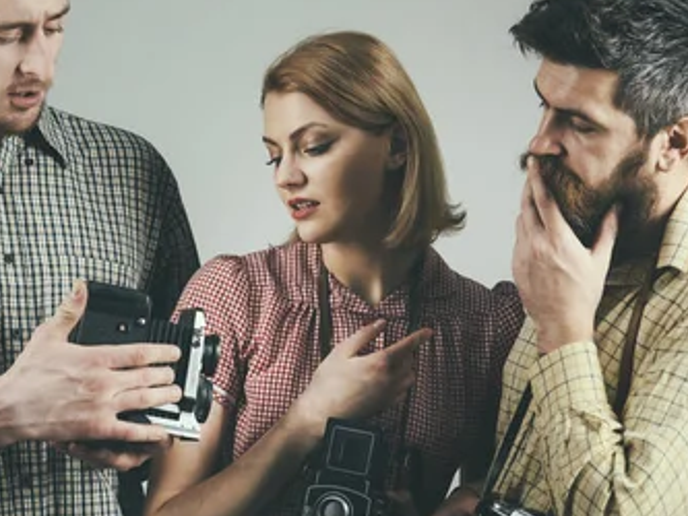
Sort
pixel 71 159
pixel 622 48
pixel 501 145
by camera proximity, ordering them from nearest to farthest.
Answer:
pixel 622 48 → pixel 71 159 → pixel 501 145

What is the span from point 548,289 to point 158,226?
698 mm

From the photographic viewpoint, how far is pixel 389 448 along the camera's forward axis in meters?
2.04

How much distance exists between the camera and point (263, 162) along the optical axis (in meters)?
2.74

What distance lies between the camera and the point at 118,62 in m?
2.75

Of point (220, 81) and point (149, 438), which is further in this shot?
point (220, 81)

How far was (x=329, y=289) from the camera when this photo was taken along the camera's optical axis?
6.96ft

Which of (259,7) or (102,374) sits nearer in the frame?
(102,374)

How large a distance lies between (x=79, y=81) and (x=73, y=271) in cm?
78

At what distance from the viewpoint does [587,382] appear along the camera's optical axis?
1672 mm

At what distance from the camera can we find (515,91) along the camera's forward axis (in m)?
2.78

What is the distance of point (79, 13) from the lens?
2.74m

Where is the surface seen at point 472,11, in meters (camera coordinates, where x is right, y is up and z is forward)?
(0.25, 0.49, 2.80)

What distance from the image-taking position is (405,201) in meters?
2.09

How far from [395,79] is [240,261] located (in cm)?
35

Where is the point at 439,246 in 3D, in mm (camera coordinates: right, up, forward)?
(185, 22, 2769)

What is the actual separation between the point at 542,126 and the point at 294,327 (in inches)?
19.1

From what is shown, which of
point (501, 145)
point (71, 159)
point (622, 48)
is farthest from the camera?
point (501, 145)

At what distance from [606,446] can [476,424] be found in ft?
1.61

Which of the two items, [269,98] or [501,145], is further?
[501,145]

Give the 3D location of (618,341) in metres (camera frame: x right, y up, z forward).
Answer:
(0.36, -0.11, 1.86)

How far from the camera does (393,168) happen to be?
2105 mm

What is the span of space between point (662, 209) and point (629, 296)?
0.12 meters
